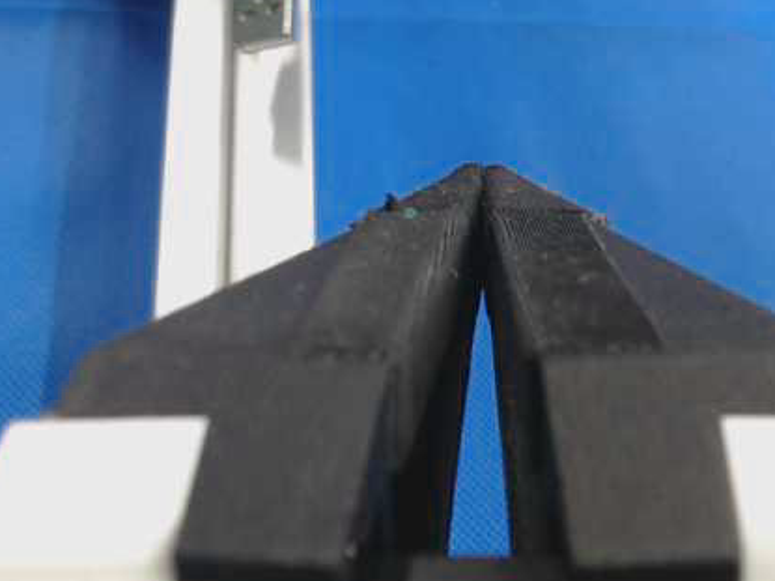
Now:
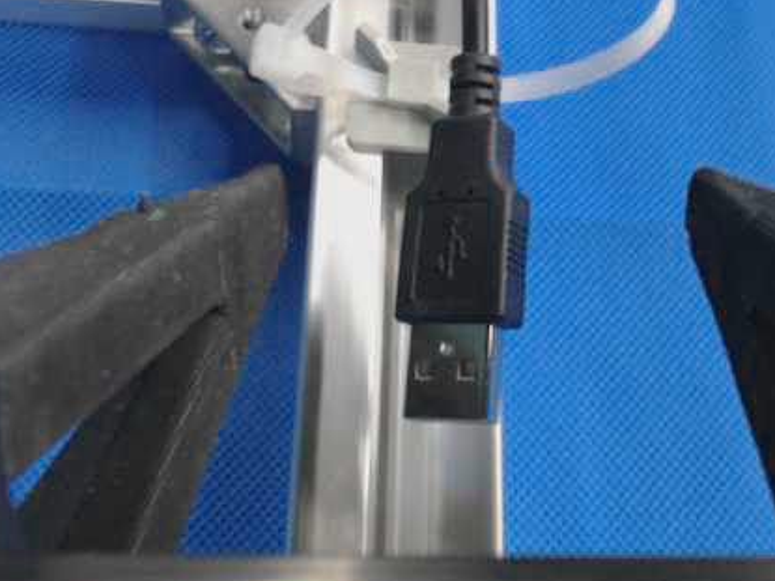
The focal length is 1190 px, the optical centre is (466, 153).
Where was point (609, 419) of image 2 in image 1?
[403, 135]
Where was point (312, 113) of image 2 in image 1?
out of view
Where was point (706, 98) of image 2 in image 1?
out of view
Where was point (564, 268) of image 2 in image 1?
[369, 47]
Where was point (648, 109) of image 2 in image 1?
out of view
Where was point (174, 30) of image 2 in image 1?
out of view
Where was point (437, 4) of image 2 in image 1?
out of view
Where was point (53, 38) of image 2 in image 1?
out of view
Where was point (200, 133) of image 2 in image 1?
out of view
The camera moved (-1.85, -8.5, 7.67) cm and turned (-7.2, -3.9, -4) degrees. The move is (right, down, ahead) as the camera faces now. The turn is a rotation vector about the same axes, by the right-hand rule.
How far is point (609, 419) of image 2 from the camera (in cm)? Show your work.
In image 1: (403, 135)
Lens distortion: small
With the camera's turn undone = (403, 135) rotated by (7.2, 3.9, 4) degrees = (491, -17)
Shift in y = -17 − 419 = -436 px
Pixels from centre = -17 − 153 = -170 px
Depth = (focal length × move down − pixels from centre × move ahead) / shift = (1190 × (-8.5) − (-170) × 7.67) / (-436) = (-10115 − (-1303.9)) / (-436) = -8811.1 / (-436) = 20.2 cm
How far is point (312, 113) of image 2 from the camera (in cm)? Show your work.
In image 1: out of view, so can't triangulate
Depth by eye ≈ 19.6 cm
